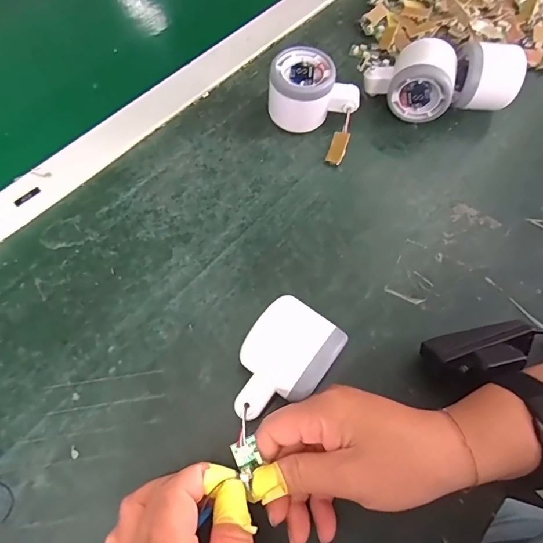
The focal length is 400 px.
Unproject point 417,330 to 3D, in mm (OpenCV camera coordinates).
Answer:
(115, 46, 316)

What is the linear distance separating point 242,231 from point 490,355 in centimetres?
20.9

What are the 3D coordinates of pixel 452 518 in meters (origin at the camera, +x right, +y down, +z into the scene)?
(0.126, 0.172, 0.280)

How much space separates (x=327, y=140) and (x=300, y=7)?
0.195m

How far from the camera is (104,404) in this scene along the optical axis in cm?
28.6

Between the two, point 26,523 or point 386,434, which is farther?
point 26,523

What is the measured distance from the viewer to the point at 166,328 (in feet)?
1.019

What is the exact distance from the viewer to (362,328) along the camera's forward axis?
314 millimetres

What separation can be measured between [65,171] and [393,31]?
375mm

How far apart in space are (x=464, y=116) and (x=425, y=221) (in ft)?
0.450

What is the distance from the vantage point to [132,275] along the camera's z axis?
0.327m

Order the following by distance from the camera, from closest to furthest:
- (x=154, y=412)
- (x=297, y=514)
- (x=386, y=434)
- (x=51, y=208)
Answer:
(x=386, y=434) → (x=297, y=514) → (x=154, y=412) → (x=51, y=208)

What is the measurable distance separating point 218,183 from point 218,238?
5.8 cm

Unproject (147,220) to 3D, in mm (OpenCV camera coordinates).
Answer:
(-108, -44, 348)

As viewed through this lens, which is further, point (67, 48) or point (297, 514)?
point (67, 48)

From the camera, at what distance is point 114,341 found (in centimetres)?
30.3

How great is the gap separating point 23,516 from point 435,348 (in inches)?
11.41

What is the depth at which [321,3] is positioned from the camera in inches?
18.69

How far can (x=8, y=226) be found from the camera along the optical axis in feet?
1.099

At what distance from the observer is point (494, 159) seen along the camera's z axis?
395 mm

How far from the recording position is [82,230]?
0.340 m

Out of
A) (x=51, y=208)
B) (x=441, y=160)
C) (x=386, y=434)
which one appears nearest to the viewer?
(x=386, y=434)
